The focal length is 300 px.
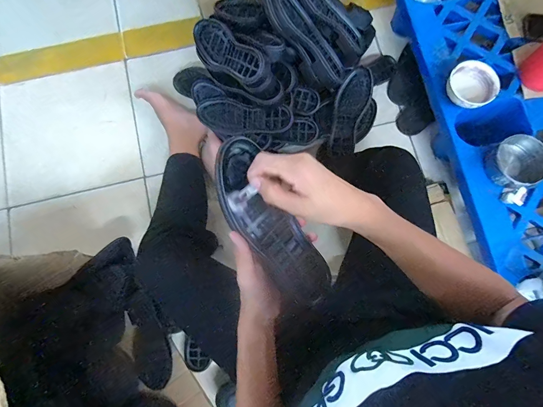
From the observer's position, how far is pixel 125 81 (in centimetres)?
93.5

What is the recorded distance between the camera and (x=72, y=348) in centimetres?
70.6

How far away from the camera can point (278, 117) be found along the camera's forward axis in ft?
2.516

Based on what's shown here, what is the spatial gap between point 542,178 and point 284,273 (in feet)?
2.427

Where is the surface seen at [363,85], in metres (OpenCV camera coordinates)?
(0.250, -0.322, 0.820)

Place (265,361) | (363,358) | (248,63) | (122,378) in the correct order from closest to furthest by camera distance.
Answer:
(363,358) < (265,361) < (248,63) < (122,378)

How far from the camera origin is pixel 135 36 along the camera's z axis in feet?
3.211

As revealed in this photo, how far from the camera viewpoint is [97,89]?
0.935 m

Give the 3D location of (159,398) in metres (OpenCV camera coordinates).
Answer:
(-0.295, 0.514, 0.791)

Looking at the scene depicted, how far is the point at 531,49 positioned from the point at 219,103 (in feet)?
2.791

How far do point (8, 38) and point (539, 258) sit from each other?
164.0 cm

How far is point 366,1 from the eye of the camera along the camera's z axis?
1023mm

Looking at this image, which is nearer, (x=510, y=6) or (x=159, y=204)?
(x=159, y=204)

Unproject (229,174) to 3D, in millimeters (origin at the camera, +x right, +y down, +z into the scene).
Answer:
(-51, -35, 367)

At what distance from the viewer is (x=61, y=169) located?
0.905 metres

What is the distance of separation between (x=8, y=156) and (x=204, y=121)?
2.079ft

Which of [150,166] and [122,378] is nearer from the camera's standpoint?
[122,378]

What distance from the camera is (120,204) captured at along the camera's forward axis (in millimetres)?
877

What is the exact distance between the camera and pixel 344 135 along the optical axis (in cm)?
82.0

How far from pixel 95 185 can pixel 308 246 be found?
0.727 meters

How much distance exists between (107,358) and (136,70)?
81.9 centimetres

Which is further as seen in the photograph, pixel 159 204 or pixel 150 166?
pixel 150 166

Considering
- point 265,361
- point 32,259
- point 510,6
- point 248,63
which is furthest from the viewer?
point 510,6
